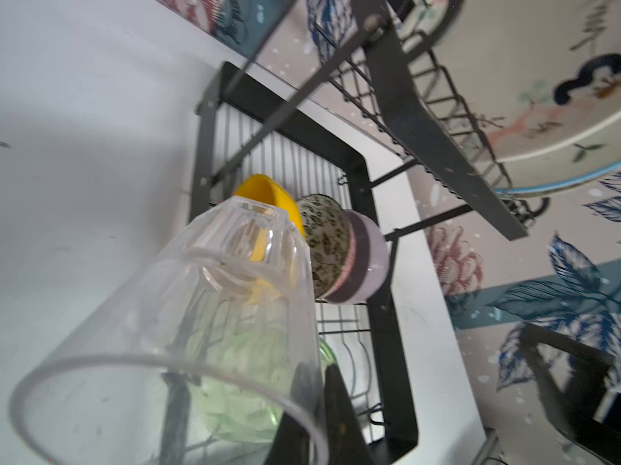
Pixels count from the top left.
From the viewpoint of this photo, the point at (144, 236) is 25.2 centimetres away.
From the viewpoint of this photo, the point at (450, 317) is 73.3 centimetres away.
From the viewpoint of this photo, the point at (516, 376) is 61.1 centimetres away.
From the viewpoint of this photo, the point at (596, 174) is 16.9 centimetres away.
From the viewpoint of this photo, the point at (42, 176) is 21.5 centimetres away.
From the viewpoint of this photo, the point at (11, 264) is 18.9 centimetres away.
